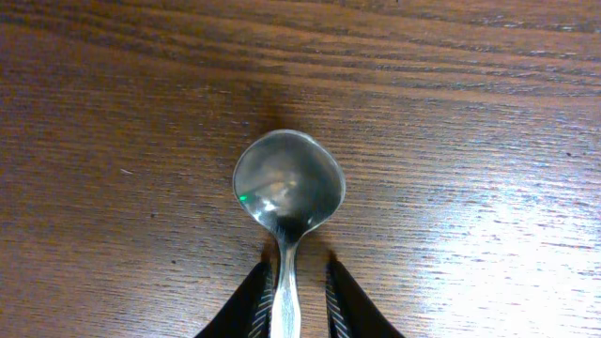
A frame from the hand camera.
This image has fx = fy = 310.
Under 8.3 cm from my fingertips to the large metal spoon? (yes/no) yes
